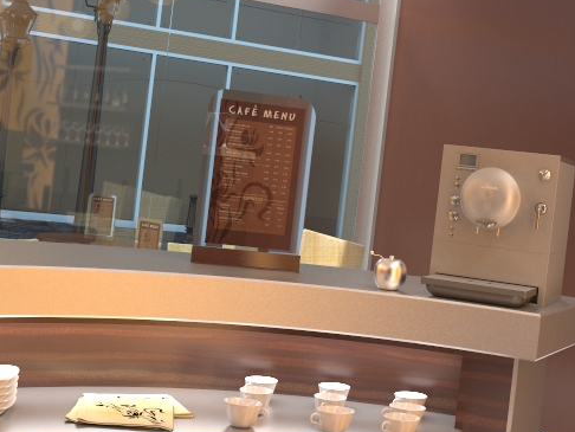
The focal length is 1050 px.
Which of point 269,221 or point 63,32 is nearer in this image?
point 269,221

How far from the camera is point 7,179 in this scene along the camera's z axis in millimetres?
6890

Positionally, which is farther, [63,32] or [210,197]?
[63,32]

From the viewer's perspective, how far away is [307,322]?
7.48 feet

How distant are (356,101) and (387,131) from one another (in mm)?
322

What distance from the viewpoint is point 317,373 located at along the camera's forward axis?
246cm

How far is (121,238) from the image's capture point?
23.6 ft

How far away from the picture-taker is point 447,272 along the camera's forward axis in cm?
239

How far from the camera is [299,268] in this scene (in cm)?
264

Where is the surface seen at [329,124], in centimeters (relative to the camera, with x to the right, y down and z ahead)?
(31, -67, 766)

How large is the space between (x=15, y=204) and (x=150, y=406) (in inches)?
197

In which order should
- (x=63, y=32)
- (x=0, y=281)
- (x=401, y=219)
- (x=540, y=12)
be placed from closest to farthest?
(x=0, y=281), (x=540, y=12), (x=63, y=32), (x=401, y=219)

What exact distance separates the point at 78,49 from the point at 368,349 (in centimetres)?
499

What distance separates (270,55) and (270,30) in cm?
18

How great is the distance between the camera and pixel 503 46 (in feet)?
20.6

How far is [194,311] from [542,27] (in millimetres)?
4203

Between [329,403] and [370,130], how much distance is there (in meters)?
5.67

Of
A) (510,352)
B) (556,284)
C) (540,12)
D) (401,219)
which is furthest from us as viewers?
(401,219)

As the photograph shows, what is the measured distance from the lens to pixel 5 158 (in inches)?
271

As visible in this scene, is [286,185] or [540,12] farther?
[540,12]

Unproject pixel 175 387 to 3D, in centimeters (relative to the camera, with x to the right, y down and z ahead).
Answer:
(-25, 39, 243)

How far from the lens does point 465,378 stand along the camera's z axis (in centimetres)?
228

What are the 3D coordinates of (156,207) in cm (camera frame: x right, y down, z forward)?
(-88, -6, 726)
